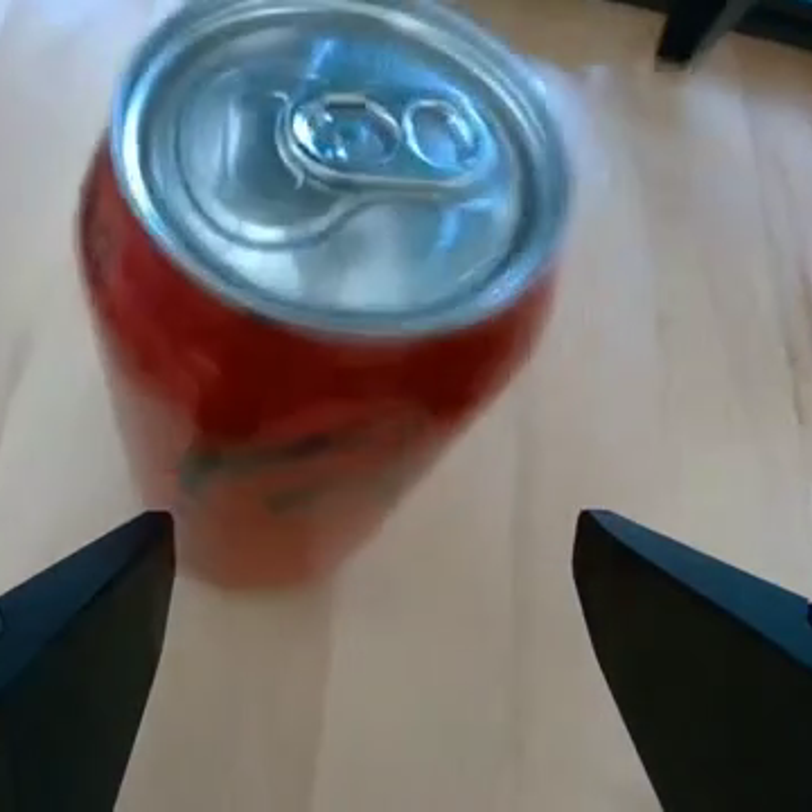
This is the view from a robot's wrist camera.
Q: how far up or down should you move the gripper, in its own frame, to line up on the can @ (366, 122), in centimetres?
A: 5.8 centimeters up
